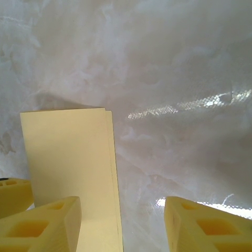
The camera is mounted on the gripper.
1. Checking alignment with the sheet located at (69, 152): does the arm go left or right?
Left.
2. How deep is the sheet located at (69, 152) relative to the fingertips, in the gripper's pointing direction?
63 millimetres.
